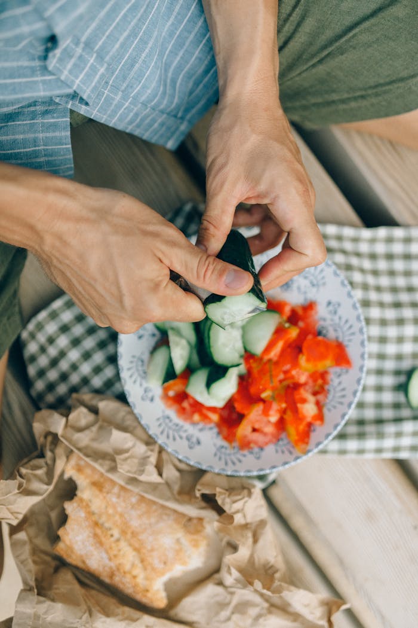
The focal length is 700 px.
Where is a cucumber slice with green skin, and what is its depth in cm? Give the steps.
Location: (238, 302)
Edge pixels: (233, 322), (240, 234)
Span in the image = √((240 - 233)² + (322 - 234)²) = 88 px
Real span ≈ 7.3 cm
Distance from the camera = focal length × real span / span in the image = 700 × 7.3 / 88 = 58.1 cm
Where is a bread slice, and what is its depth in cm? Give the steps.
Location: (134, 539)
Edge pixels: (65, 502), (202, 578)
Span in the image = √((202 - 65)² + (578 - 502)²) = 157 px
Real span ≈ 15.1 cm
Distance from the camera = focal length × real span / span in the image = 700 × 15.1 / 157 = 67.3 cm
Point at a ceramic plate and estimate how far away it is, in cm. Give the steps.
Location: (208, 436)
Edge pixels: (151, 435), (364, 325)
Span in the image = √((364 - 151)² + (435 - 325)²) = 240 px
Real span ≈ 23.6 cm
Distance from the camera = focal length × real span / span in the image = 700 × 23.6 / 240 = 68.8 cm
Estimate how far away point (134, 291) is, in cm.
55.3
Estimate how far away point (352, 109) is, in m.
0.683
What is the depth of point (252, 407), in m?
0.667
